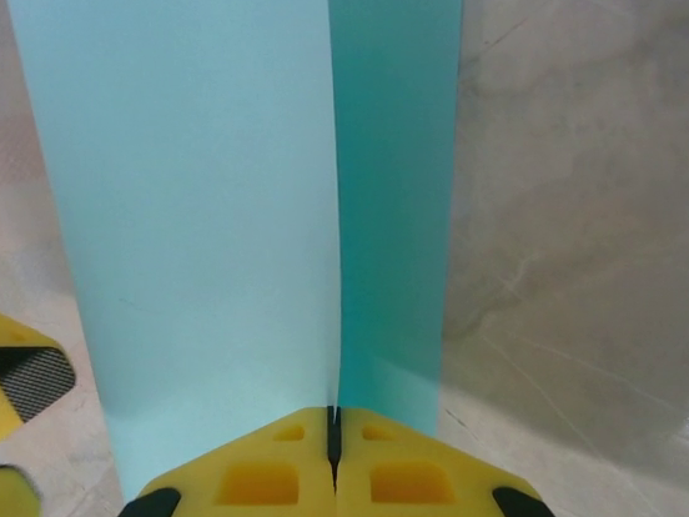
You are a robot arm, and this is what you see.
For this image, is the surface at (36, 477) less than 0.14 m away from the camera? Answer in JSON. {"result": false}
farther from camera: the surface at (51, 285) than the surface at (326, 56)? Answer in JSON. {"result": true}
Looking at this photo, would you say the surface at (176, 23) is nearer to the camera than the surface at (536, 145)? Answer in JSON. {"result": false}
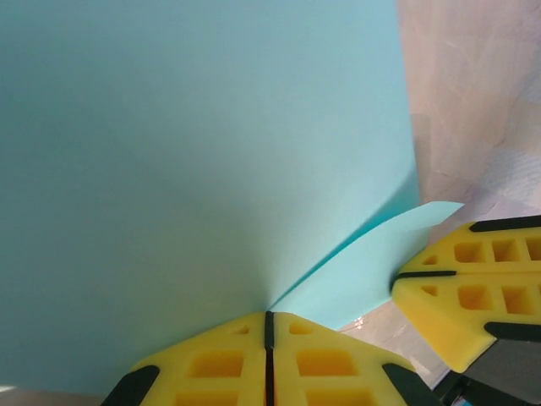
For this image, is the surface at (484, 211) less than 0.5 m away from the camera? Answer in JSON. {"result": true}
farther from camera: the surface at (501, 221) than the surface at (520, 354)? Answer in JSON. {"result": true}
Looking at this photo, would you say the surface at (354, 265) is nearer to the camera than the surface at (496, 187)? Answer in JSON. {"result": true}
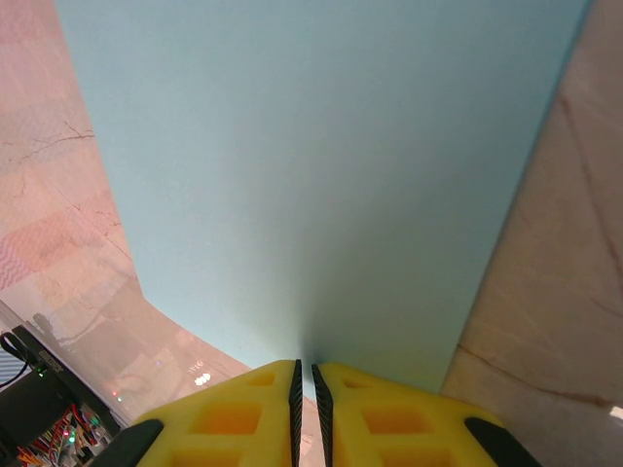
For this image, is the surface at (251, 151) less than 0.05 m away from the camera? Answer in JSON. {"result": false}
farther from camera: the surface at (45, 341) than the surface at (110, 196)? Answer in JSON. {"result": true}
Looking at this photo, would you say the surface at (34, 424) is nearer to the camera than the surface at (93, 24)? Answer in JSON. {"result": false}
